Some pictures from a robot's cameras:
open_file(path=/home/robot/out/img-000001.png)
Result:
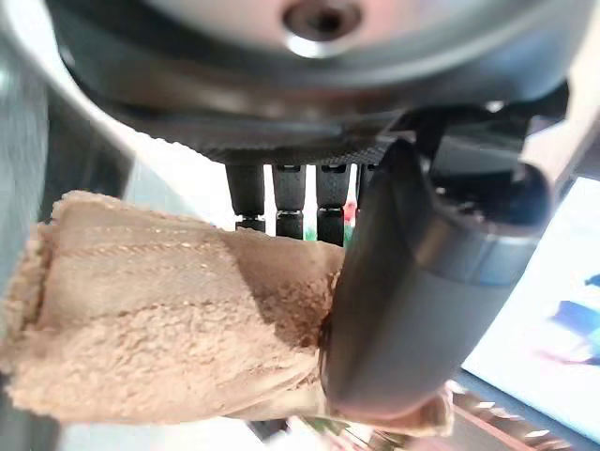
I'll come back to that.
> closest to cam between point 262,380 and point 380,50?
point 380,50
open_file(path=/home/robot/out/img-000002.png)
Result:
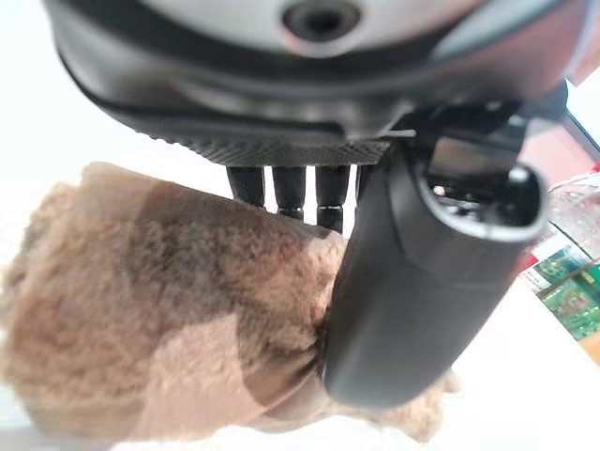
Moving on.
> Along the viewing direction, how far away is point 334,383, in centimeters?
9.3
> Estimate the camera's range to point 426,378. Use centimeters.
8.2
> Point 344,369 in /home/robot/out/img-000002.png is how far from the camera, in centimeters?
8.9
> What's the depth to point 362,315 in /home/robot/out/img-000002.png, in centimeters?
8.0
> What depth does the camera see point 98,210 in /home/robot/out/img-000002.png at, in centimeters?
8.8
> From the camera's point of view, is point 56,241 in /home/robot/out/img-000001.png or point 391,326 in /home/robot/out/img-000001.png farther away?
point 56,241 in /home/robot/out/img-000001.png
